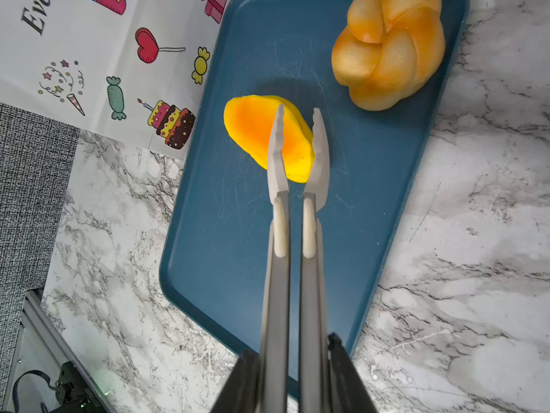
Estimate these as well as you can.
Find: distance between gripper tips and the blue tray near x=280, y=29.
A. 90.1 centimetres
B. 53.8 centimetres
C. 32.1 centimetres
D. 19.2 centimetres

C.

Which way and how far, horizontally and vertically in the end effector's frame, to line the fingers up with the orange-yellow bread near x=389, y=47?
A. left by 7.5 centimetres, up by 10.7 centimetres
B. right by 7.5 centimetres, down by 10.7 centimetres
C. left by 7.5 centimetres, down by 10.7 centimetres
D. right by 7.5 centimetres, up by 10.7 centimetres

D.

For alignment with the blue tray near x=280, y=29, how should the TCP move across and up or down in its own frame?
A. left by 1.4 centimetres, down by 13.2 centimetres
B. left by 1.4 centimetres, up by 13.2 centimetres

B.

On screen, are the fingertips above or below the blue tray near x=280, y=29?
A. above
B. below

B.

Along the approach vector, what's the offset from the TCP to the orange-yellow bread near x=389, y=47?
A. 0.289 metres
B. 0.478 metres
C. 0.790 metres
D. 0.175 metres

D.

